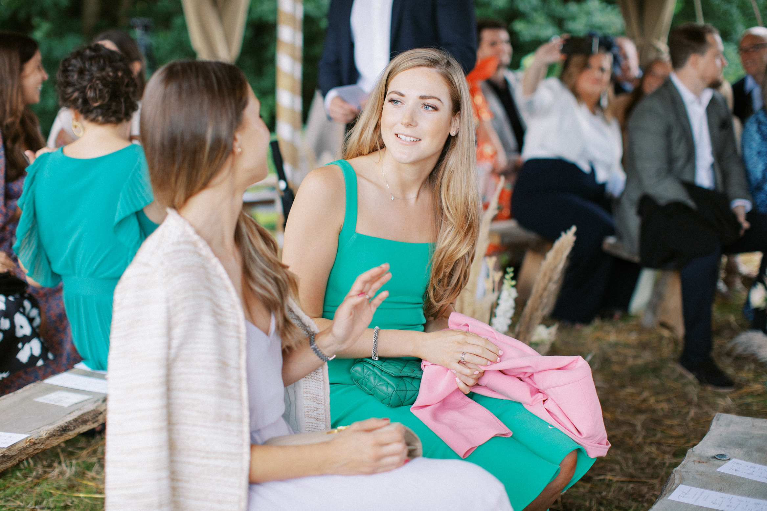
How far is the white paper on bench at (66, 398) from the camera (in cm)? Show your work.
Opposite edges: (34, 400), (92, 396)
True span ≈ 20.6 cm
Span in the image = sqrt((92 - 34)^2 + (400 - 396)^2) = 58 px
Focal length ≈ 620 px
Distance from the camera = focal length * true span / span in the image = 620 * 20.6 / 58 = 220.2 cm
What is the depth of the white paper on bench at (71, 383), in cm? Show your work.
Opposite edges: (44, 380), (107, 392)
True span ≈ 24.5 cm
Span in the image = sqrt((107 - 44)^2 + (392 - 380)^2) = 64 px
Distance from the camera = focal length * true span / span in the image = 620 * 24.5 / 64 = 237.3 cm
